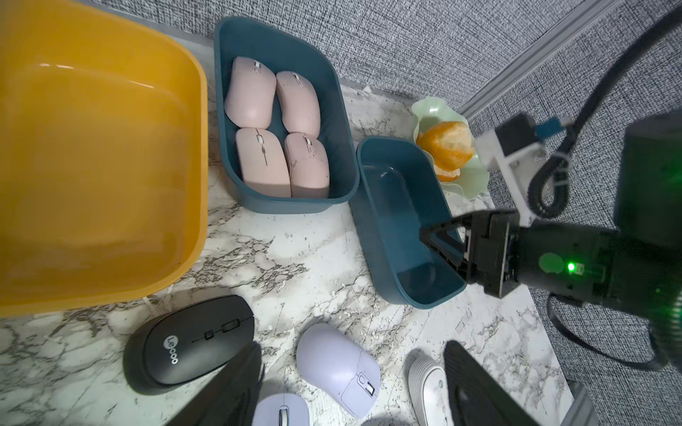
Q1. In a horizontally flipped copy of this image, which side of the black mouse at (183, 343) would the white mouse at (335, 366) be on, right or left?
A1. left

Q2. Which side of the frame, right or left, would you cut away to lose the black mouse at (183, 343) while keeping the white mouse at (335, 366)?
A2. left

